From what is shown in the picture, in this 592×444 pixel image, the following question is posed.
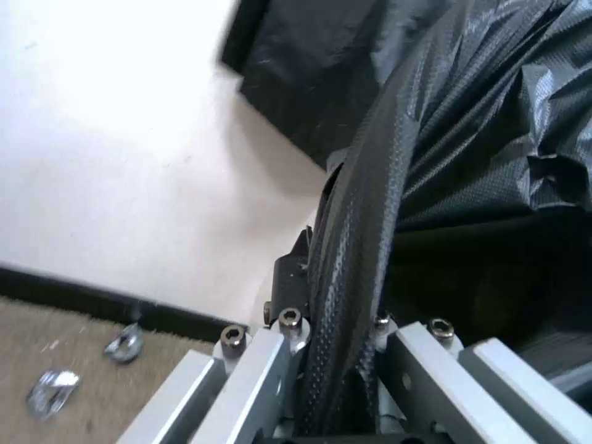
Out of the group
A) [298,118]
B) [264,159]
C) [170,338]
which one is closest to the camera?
[298,118]

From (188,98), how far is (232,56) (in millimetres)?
73

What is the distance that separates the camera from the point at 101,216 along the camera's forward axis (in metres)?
0.45

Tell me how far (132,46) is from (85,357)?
1.266 feet

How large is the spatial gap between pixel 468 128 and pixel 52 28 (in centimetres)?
42.0

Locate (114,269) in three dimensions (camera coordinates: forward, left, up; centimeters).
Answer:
(50.4, 30.4, -5.6)

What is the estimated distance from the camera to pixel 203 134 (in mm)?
422

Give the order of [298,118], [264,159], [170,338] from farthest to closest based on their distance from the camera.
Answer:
[170,338], [264,159], [298,118]

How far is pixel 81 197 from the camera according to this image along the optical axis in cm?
43.3

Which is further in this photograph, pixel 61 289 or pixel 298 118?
pixel 61 289

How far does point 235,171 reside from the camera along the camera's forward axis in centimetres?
45.8

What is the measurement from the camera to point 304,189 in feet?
1.62

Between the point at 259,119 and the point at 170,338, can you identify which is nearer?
the point at 259,119

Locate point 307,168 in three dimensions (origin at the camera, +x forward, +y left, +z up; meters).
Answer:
(0.477, -0.020, 0.068)

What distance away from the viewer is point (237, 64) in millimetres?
386

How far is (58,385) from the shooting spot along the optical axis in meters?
0.45

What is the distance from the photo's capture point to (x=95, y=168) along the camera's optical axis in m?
0.42

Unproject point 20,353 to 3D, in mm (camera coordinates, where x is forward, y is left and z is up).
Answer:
(454, 417, -146)

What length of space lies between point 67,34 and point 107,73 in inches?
1.79

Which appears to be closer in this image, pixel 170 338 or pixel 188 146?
pixel 188 146

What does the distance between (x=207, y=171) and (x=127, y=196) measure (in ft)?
0.40

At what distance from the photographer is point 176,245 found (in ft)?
1.65

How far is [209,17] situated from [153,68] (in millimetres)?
86
